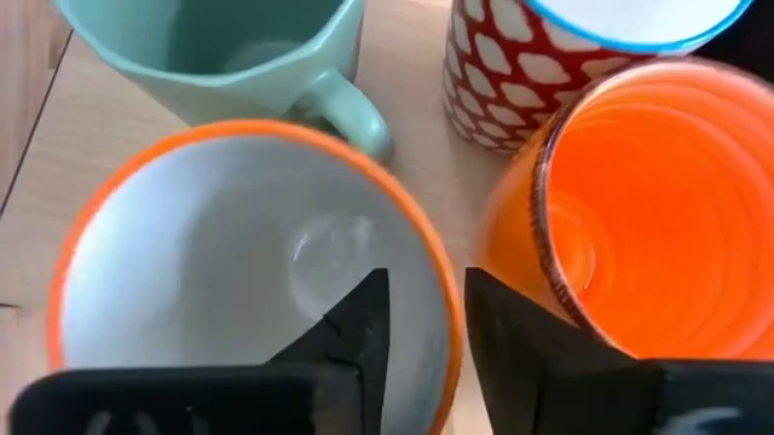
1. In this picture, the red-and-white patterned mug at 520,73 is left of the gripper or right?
Right for the red-and-white patterned mug at 520,73.
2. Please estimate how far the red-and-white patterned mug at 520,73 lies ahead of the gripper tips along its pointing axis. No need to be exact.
Roughly 0.04 metres.
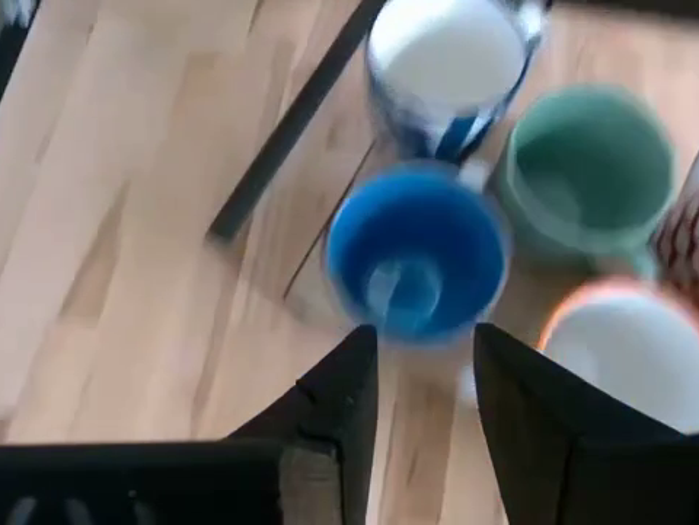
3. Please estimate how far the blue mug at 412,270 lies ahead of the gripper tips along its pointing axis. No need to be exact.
Roughly 0.20 metres.
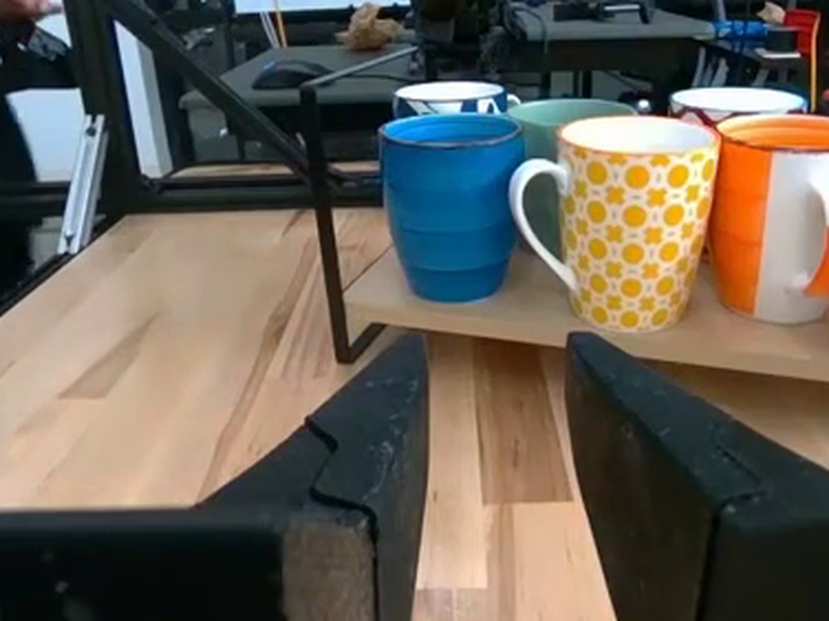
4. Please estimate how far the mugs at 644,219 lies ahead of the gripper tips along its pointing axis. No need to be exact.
Roughly 0.25 metres.
